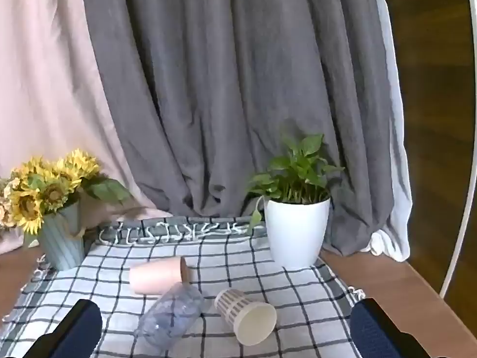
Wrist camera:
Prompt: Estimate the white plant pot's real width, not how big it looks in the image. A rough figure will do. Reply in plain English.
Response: The breadth of the white plant pot is about 12 cm.

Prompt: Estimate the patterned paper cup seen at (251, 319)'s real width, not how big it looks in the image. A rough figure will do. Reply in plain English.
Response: The breadth of the patterned paper cup seen at (251, 319) is about 6 cm.

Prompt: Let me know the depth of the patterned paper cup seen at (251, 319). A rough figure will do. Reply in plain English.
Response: The patterned paper cup seen at (251, 319) appears at a camera distance of 43 cm.

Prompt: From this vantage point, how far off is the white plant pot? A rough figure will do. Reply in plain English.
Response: The white plant pot has a depth from the camera of 58 cm.

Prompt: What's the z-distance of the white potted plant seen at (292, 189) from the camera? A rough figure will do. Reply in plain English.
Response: Along the camera's viewing axis, the white potted plant seen at (292, 189) is 60 cm out.

